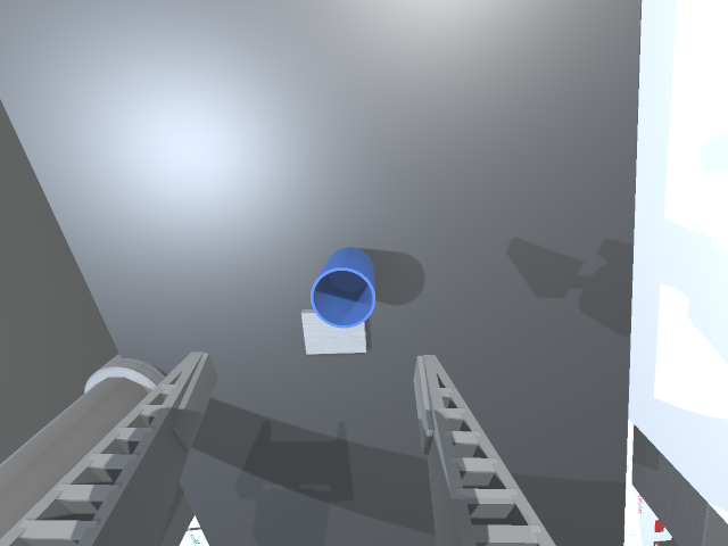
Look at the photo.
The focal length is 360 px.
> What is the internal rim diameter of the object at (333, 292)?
5 centimetres
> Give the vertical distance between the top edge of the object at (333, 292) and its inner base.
7 centimetres
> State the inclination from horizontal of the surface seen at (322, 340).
0 deg
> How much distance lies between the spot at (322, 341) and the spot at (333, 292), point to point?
6 centimetres
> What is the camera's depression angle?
71 deg
